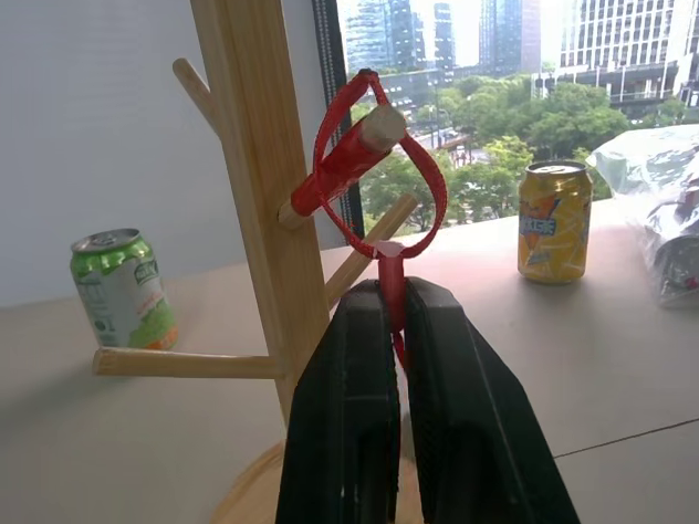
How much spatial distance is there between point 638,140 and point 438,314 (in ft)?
1.86

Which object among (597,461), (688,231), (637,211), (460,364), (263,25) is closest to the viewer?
(460,364)

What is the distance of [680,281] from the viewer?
39.4 centimetres

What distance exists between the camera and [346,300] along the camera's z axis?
88 mm

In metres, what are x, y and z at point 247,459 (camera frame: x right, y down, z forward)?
(-0.067, 0.129, 0.280)

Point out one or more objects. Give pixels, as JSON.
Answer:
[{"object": "red keychain", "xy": [379, 164]}]

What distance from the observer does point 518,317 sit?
0.40 meters

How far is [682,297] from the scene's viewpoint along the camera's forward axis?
395 millimetres

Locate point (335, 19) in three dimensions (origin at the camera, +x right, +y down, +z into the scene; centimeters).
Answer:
(-2.5, -43.6, 77.1)

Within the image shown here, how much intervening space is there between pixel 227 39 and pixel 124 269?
10.94 inches

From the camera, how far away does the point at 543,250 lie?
42.6cm

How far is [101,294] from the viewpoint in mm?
360

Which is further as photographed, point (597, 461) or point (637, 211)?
point (637, 211)

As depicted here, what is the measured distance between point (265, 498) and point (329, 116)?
0.731 ft

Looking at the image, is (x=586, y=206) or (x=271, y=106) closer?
(x=271, y=106)

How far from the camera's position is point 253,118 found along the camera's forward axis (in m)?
0.14

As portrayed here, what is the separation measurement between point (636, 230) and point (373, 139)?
0.50 meters

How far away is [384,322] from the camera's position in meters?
0.08
